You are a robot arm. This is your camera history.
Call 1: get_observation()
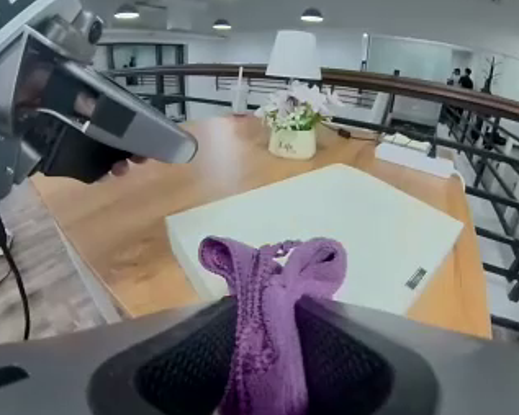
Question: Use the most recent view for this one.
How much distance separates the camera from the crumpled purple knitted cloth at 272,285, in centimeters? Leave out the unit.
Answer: 10.6

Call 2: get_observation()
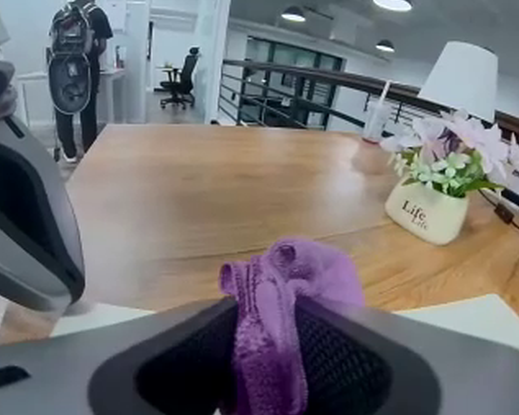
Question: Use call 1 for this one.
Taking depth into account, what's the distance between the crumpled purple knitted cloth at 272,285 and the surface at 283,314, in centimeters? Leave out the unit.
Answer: 1.3

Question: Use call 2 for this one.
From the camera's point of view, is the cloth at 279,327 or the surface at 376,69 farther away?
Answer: surface at 376,69

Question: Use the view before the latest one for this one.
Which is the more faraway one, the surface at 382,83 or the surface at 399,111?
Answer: surface at 399,111

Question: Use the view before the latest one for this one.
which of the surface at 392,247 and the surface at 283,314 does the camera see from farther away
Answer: surface at 392,247

